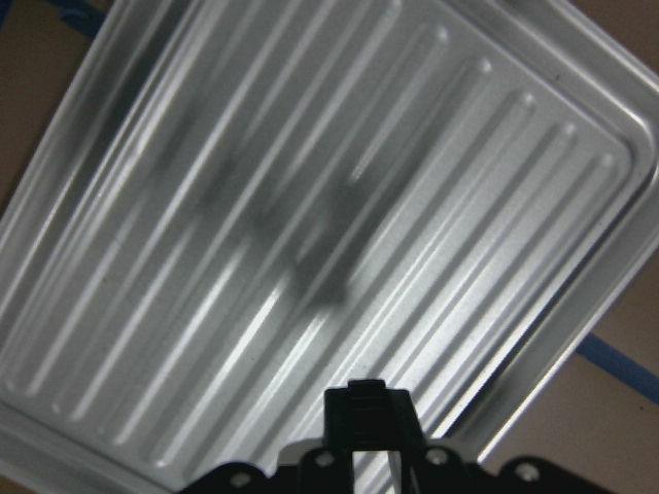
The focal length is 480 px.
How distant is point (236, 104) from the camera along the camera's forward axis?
0.169 metres

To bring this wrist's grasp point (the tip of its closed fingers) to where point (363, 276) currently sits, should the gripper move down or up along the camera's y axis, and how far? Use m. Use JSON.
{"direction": "up", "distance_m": 0.046}

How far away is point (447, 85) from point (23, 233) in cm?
16.4

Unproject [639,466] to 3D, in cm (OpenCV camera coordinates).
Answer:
(13.7, 9.7, 21.0)

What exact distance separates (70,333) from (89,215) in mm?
48

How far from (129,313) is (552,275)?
164 mm

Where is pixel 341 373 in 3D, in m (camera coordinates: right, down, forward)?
(0.004, 0.051, 0.192)

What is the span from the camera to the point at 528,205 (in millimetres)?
179

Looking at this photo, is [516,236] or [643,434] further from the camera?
[643,434]

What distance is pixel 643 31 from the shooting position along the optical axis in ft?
0.554

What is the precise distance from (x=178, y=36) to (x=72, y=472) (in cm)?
17.9

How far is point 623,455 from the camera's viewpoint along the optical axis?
208 millimetres

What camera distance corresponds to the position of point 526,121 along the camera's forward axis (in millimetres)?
168

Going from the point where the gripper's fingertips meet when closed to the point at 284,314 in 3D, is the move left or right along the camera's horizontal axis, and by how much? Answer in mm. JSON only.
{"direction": "left", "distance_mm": 30}

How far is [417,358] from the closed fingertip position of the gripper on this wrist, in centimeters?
4.1

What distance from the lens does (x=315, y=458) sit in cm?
11.3

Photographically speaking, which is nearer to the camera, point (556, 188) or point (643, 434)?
point (556, 188)

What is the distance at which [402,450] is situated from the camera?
12.1 centimetres

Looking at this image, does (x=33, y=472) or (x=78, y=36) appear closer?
(x=78, y=36)

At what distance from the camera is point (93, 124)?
0.169 m

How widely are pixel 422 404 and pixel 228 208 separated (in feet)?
0.365

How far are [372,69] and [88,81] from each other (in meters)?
0.099

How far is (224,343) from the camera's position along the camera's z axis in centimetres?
18.8

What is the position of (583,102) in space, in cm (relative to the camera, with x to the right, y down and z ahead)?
(8.6, -5.0, 16.4)

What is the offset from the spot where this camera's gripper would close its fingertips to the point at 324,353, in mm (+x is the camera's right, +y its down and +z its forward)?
(-14, -15, 30)
